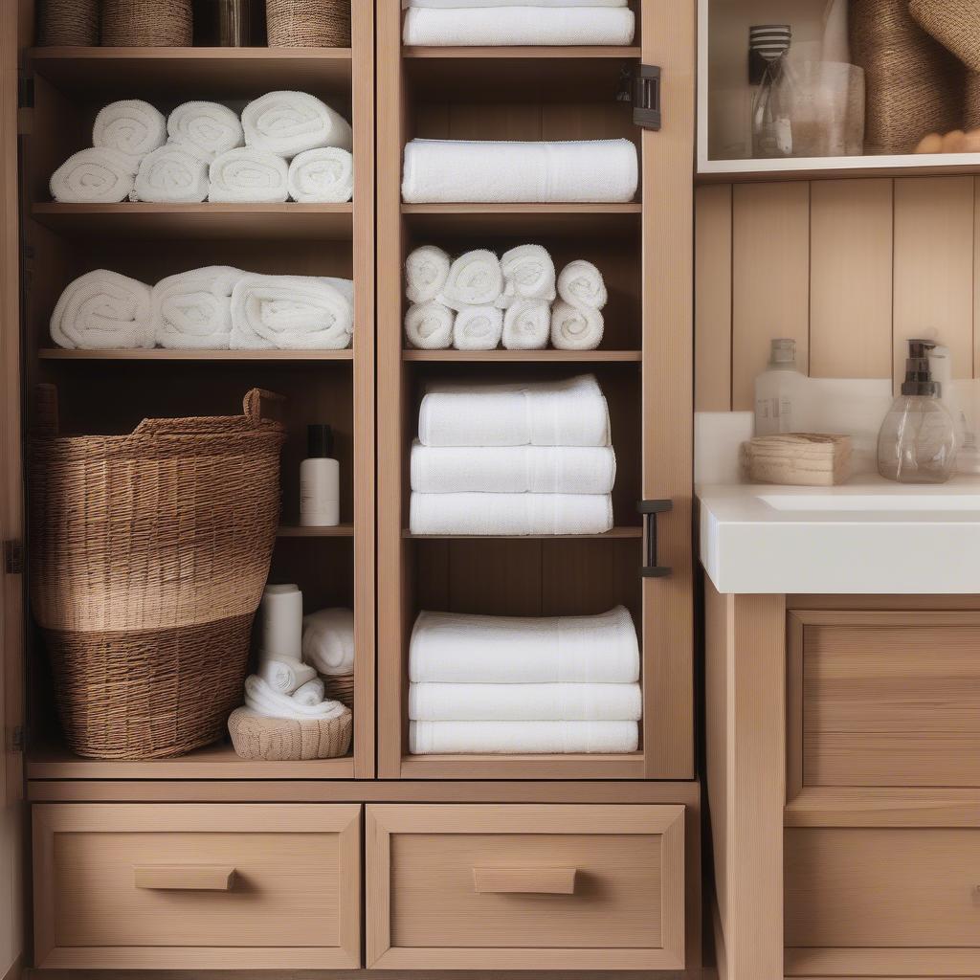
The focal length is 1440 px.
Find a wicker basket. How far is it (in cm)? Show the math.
Location: (152, 574)
Edges: (125, 757), (169, 421)
Apparent span = √((169 − 125)² + (757 − 421)²) = 339 px
Physical span ≈ 43.0 cm
Depth = focal length × physical span / apparent span = 1440 × 43.0 / 339 = 182.7 cm
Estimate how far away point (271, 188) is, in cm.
189.4
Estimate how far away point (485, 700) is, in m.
1.87
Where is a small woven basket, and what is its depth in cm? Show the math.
Location: (289, 737)
Edges: (229, 732), (350, 738)
Apparent span = √((350 − 229)² + (738 − 732)²) = 121 px
Physical span ≈ 15.7 cm
Depth = focal length × physical span / apparent span = 1440 × 15.7 / 121 = 186.8 cm
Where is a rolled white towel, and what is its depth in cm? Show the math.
Location: (292, 313)
Edges: (232, 313), (353, 313)
Apparent span = 353 − 232 = 121 px
Physical span ≈ 16.1 cm
Depth = focal length × physical span / apparent span = 1440 × 16.1 / 121 = 191.6 cm
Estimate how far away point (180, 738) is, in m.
1.87
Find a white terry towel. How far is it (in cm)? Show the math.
Location: (520, 172)
Edges: (404, 172), (637, 170)
Apparent span = √((637 − 404)² + (172 − 170)²) = 233 px
Physical span ≈ 29.7 cm
Depth = focal length × physical span / apparent span = 1440 × 29.7 / 233 = 183.6 cm
